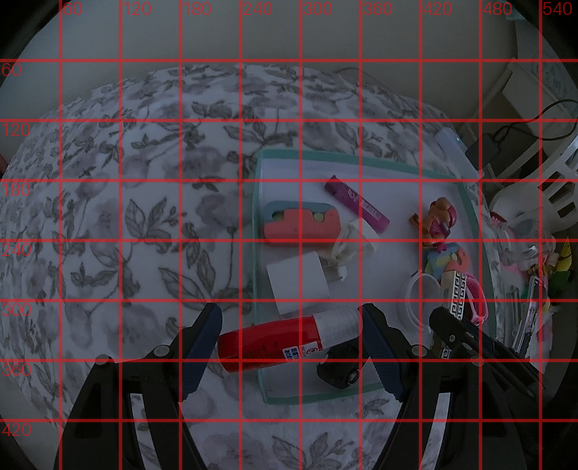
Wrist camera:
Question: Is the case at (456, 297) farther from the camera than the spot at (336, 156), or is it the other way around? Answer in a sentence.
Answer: The spot at (336, 156) is further.

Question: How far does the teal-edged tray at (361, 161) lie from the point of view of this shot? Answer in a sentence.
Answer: The camera is 230 mm from the teal-edged tray at (361, 161).

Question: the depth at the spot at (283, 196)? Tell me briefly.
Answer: Close to 228 mm.

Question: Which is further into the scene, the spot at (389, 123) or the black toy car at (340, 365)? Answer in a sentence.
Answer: That's the spot at (389, 123).

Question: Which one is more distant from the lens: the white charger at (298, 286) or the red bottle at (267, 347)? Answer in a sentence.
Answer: The white charger sits farther back.

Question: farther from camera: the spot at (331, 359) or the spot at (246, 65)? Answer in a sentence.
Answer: I'd go with the spot at (246, 65).

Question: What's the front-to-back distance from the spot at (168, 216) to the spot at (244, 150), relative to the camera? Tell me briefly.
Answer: Looks like 36 mm.

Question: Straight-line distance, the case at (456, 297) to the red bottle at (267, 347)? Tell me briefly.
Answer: Around 153 mm.

